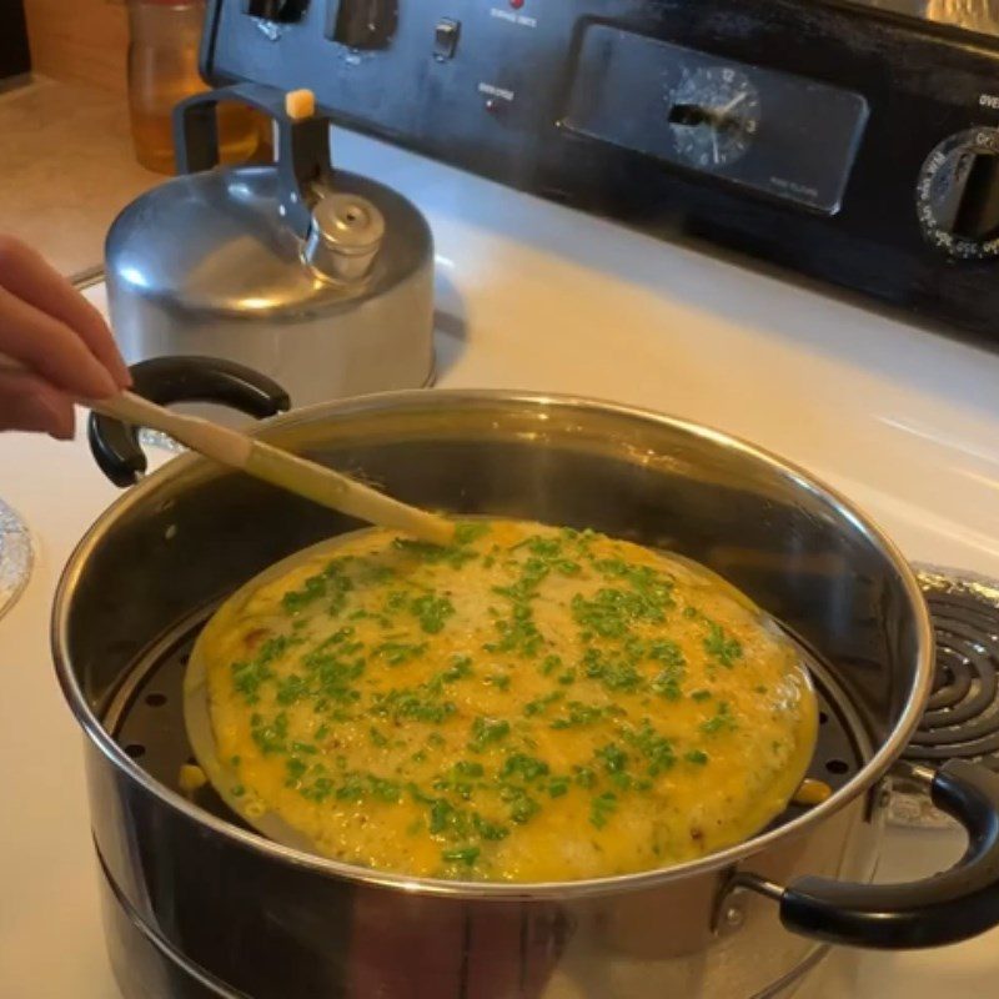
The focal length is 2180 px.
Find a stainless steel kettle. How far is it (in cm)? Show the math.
Position in the image: (275, 264)
Edge pixels: (132, 204), (432, 329)
Span in the image = sqrt((432 - 132)^2 + (329 - 204)^2) = 325 px
Real span: about 19.1 cm
Distance from the camera = focal length * real span / span in the image = 2180 * 19.1 / 325 = 128.1 cm
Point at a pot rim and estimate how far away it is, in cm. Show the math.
Position in the image: (500, 888)
Edge pixels: (56, 651), (930, 669)
Span in the image = sqrt((930 - 56)^2 + (669 - 651)^2) = 874 px
Real span: about 36.9 cm
Distance from the camera = focal length * real span / span in the image = 2180 * 36.9 / 874 = 92.0 cm
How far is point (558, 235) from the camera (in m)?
1.367
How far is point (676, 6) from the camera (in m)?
1.208
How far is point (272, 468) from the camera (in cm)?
106.1
